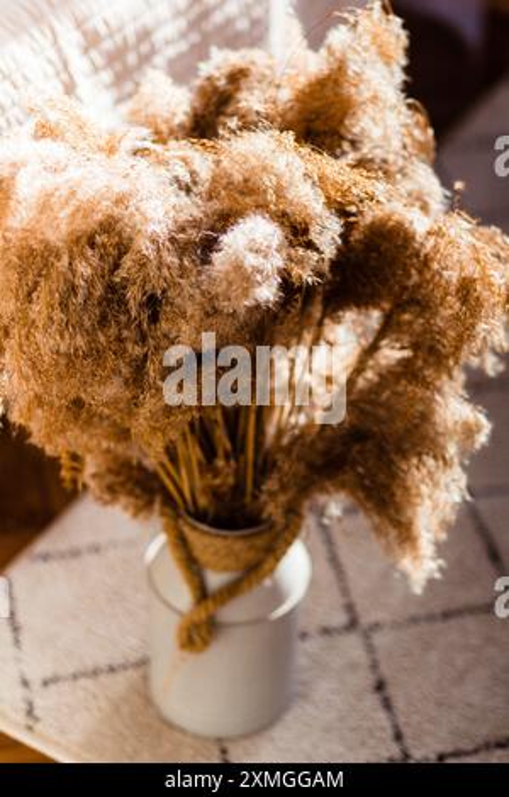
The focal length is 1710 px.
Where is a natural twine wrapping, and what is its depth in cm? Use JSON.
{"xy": [221, 560], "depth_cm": 161.7}
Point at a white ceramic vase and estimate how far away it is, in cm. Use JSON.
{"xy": [233, 652], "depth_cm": 167.4}
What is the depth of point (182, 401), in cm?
136.3
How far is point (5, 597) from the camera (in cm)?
190.1
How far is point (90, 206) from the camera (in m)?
1.267
